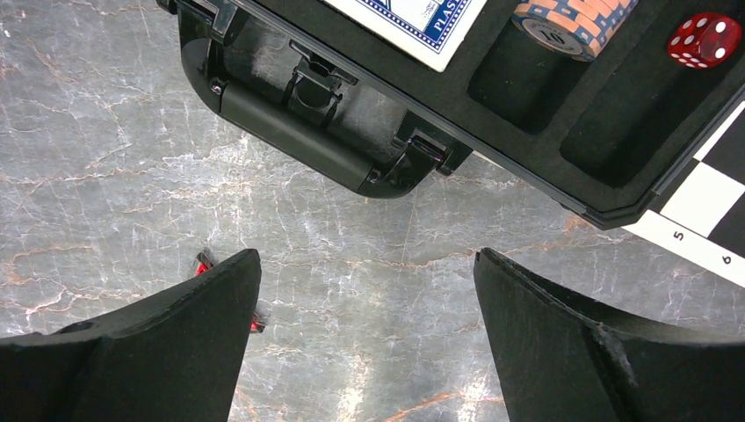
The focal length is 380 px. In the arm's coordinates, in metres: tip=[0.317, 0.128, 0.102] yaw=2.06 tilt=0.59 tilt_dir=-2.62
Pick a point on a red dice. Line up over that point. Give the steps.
Red dice: at (707, 37)
Going straight down, the gripper lands at: (370, 201)
Gap right in the picture ≈ 0.147 m
Gap up in the picture ≈ 0.084 m
Picture right, in the arm's axes = (cos(yaw), sin(yaw)) = (cos(2.06), sin(2.06)) = (-0.470, 0.883)
Picture up, in the arm's axes = (-sin(yaw), cos(yaw)) = (-0.883, -0.470)
Move = gap right * picture right + gap up * picture up = 0.147 * (-0.470, 0.883) + 0.084 * (-0.883, -0.470) = (-0.143, 0.090) m
Target = tip + move = (0.317, 0.128) + (-0.143, 0.090) = (0.174, 0.218) m
Length of the move = sqrt((-0.143)^2 + 0.090^2) = 0.169 m
Lined up before moving (within 0.02 m)? 0.169 >= 0.02, so no
